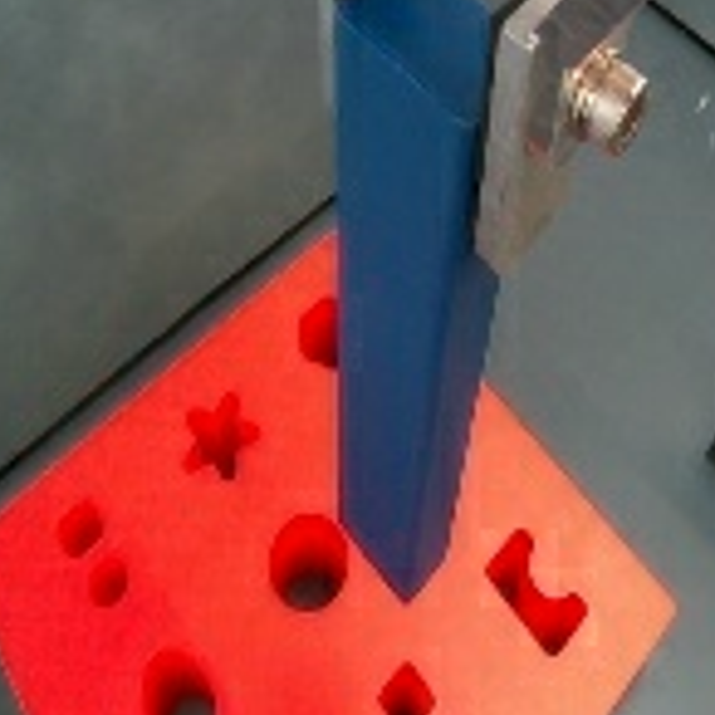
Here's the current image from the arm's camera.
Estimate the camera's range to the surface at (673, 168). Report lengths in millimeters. 522 mm
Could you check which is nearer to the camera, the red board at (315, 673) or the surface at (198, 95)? The red board at (315, 673)
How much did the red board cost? The photo can't tell us that.
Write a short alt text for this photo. A blue piece attached to a metal part hangs over a red board with holes of various shapes.
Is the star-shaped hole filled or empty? The star-shaped hole is empty.
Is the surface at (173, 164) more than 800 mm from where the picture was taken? No
